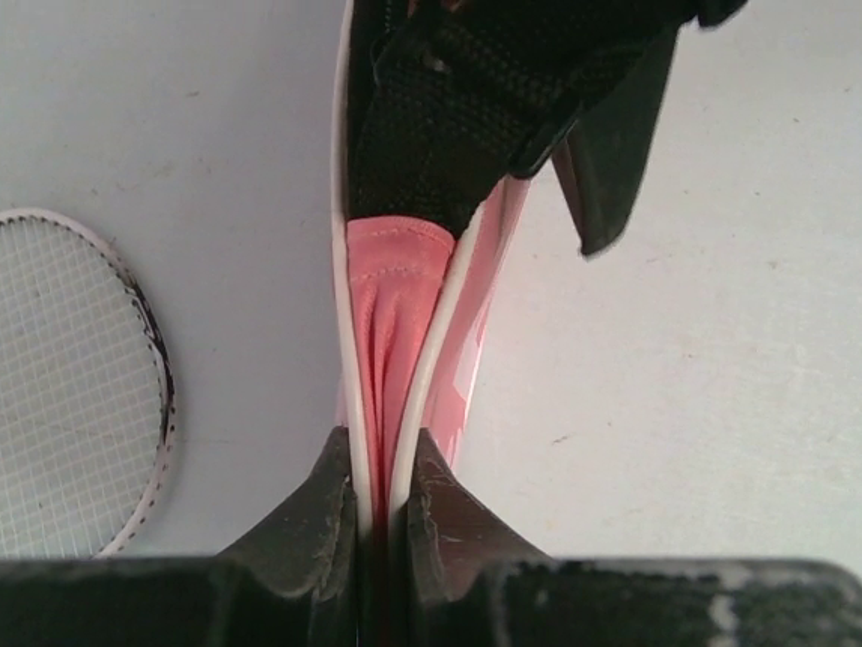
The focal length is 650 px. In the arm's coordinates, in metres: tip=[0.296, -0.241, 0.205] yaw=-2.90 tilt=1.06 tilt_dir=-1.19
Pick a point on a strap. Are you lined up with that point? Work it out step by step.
Strap: at (494, 68)
Where the gripper would land if it went straight down: (480, 455)
Error right in the image: about 0.032 m
Error up in the image: about 0.051 m
Image right, in the arm's axes = (cos(yaw), sin(yaw)) = (cos(-2.90), sin(-2.90)) = (-0.971, -0.239)
Image up, in the arm's axes = (-sin(yaw), cos(yaw)) = (0.239, -0.971)
Move = error right * image right + error up * image up = 0.032 * (-0.971, -0.239) + 0.051 * (0.239, -0.971) = (-0.019, -0.057) m
New position = tip + move = (0.296, -0.241) + (-0.019, -0.057) = (0.277, -0.298) m
Length of the move = sqrt((-0.019)^2 + (-0.057)^2) = 0.060 m
Lined up (within 0.02 m)? 0.060 >= 0.02, so no
